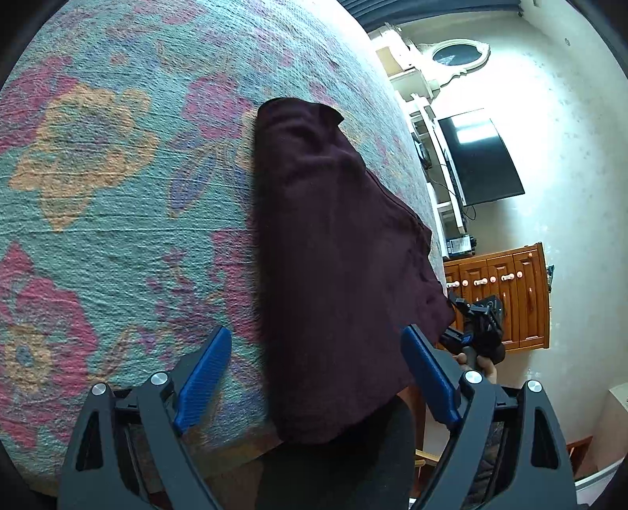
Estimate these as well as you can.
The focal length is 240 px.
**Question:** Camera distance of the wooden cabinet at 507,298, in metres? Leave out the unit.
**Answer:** 0.995

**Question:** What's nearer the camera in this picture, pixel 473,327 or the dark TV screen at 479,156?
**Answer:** pixel 473,327

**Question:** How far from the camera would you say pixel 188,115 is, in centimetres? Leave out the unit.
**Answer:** 9.9

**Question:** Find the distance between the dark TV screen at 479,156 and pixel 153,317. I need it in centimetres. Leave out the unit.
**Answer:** 188.5

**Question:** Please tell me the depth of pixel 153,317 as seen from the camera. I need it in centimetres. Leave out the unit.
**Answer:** 7.4

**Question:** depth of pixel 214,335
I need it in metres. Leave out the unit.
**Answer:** 0.093

